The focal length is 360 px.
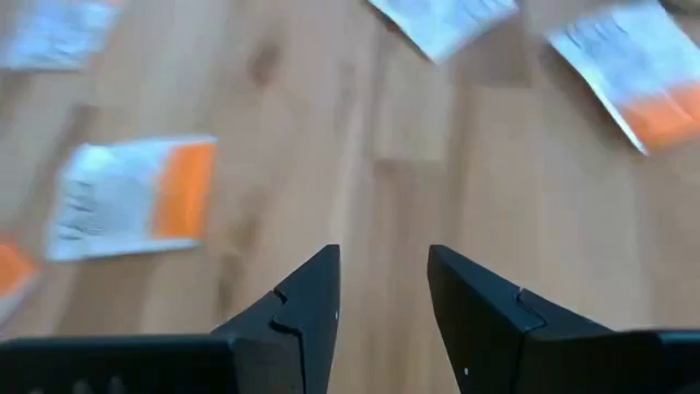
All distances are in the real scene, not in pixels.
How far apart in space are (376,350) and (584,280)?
94 mm

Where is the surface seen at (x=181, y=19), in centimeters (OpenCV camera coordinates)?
(-11.6, -11.9, 23.3)

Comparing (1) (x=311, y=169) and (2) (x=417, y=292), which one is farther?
(1) (x=311, y=169)

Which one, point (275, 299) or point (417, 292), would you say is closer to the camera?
point (275, 299)

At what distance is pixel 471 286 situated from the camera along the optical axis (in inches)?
3.01

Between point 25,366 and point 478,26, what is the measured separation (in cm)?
22.9

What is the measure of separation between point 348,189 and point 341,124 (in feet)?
0.126

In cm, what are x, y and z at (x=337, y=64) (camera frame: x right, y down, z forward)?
(-1.1, -7.8, 20.6)

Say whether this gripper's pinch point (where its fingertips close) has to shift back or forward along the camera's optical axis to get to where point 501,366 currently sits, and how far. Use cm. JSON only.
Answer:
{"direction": "back", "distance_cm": 4.4}

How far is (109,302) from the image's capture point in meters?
0.168

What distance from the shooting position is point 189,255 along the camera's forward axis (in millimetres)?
172

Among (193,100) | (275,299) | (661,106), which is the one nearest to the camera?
(275,299)

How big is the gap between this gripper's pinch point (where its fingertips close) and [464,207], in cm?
7.3

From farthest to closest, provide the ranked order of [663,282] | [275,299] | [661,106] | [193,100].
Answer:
[193,100] → [661,106] → [663,282] → [275,299]

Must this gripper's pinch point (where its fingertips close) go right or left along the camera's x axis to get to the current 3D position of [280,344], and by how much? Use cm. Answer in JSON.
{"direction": "left", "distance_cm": 2.1}

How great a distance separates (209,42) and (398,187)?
155 millimetres

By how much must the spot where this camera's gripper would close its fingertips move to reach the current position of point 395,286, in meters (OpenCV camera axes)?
(0.007, 0.020, 0.049)

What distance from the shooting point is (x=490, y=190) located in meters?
0.170

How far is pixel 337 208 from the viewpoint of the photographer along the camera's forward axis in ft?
0.571

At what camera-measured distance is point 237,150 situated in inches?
7.55

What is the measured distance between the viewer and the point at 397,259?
0.532 feet

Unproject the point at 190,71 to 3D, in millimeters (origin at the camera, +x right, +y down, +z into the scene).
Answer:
(-101, -78, 216)

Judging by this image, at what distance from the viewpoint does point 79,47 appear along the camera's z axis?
226mm

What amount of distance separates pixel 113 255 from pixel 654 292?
0.248 metres

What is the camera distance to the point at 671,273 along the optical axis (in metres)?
0.148

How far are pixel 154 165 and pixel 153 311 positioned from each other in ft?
0.251

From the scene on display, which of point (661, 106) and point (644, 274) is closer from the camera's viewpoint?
point (644, 274)
